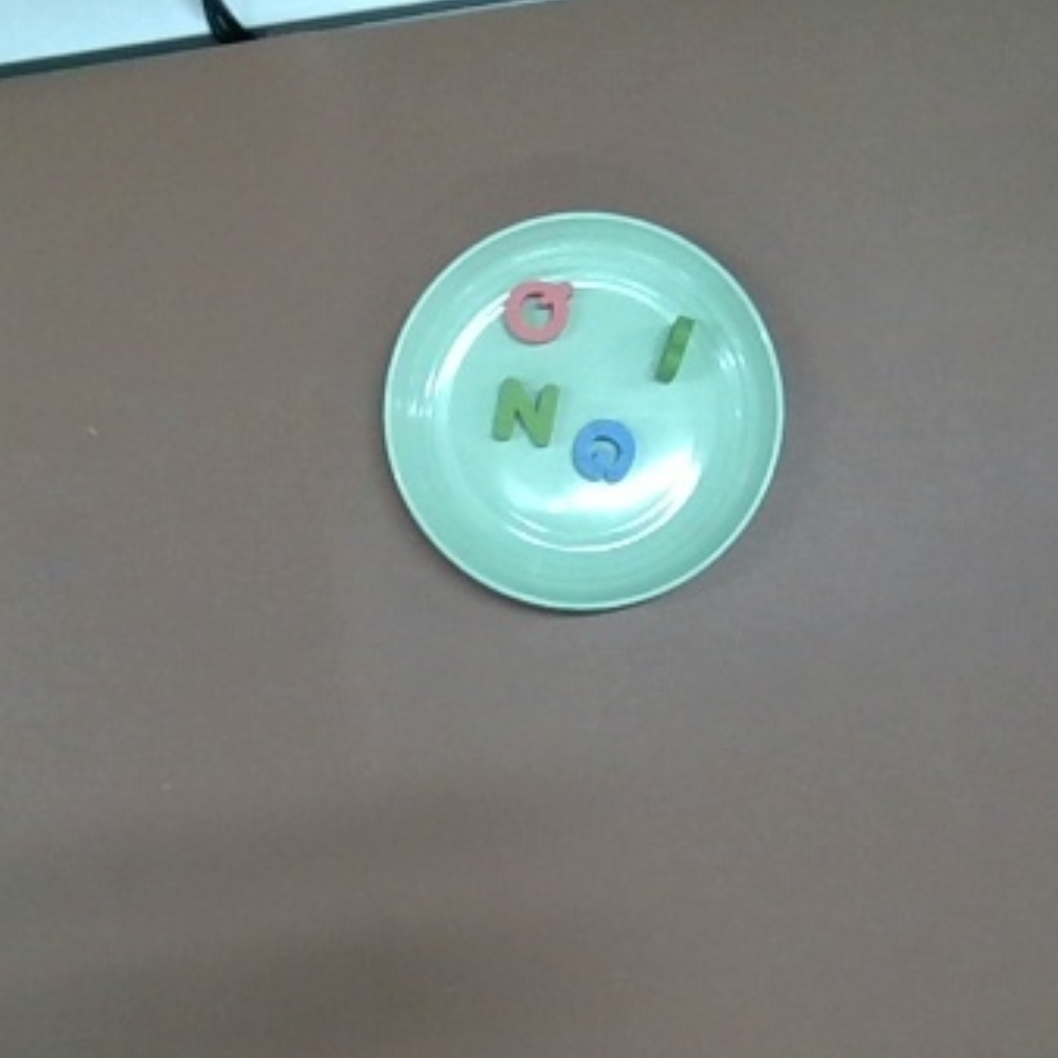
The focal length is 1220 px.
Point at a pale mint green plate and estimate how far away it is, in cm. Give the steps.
Pixel: (555, 536)
Edges: (386, 411), (780, 411)
Span in pixels = 780 - 386 = 394 px
Physical span ≈ 19.6 cm
Distance = focal length · physical span / span in pixels = 1220 · 19.6 / 394 = 60.7 cm
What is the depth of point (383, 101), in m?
0.63
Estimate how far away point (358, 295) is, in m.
0.63
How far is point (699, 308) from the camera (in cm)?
60.9
